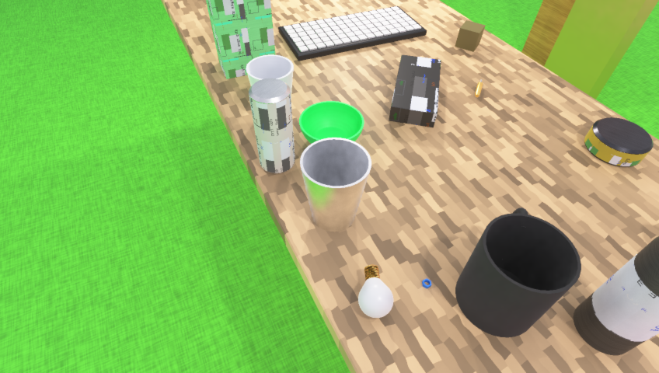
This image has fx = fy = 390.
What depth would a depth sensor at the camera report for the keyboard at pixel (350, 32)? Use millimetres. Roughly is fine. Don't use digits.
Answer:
eight hundred forty-three millimetres
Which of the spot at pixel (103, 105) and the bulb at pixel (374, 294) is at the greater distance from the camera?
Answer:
the spot at pixel (103, 105)
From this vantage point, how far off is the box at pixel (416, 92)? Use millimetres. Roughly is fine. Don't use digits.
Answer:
six hundred seventy-four millimetres
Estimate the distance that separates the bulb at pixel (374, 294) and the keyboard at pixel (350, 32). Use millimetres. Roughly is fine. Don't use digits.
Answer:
six hundred twenty millimetres
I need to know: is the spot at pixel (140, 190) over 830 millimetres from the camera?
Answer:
yes
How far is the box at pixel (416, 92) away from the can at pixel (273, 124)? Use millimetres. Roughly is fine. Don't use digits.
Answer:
two hundred ninety-one millimetres
